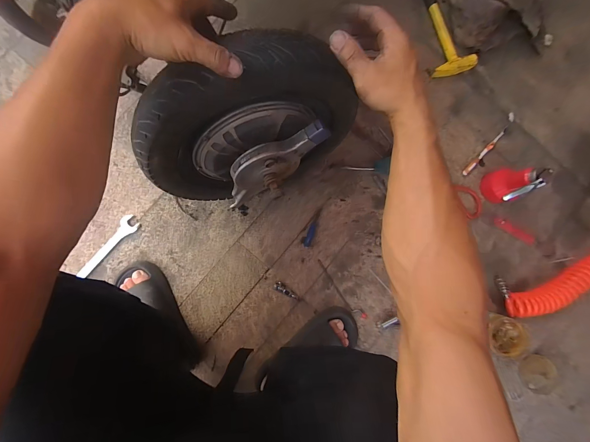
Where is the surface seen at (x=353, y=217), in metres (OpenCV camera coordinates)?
(0.144, -0.008, 0.678)

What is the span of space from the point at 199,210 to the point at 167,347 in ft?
0.960

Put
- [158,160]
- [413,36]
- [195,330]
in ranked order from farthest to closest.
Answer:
1. [413,36]
2. [195,330]
3. [158,160]

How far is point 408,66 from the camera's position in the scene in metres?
0.275

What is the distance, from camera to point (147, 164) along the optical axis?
38.3cm

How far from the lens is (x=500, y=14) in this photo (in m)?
0.608

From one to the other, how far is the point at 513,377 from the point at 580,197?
18.19 inches

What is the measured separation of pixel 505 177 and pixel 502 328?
34.0 cm

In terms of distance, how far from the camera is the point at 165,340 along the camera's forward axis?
47.9 centimetres

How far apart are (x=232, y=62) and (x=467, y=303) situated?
324mm

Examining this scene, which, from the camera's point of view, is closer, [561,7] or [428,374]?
[428,374]

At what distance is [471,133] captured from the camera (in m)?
0.676

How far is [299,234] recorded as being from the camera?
646 mm

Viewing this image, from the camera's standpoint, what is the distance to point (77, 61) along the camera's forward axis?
21.0 cm

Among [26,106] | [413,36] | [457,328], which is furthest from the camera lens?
[413,36]

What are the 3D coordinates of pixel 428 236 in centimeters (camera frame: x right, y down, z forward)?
(13.1, 1.5, 26.8)

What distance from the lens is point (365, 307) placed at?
0.644m

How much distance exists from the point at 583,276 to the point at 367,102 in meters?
0.761

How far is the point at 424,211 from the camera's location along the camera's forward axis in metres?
0.272

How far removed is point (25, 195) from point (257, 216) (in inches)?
18.07

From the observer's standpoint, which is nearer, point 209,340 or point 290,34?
point 290,34

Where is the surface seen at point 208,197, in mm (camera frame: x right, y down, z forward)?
(-181, -50, 572)

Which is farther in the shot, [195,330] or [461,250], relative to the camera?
[195,330]
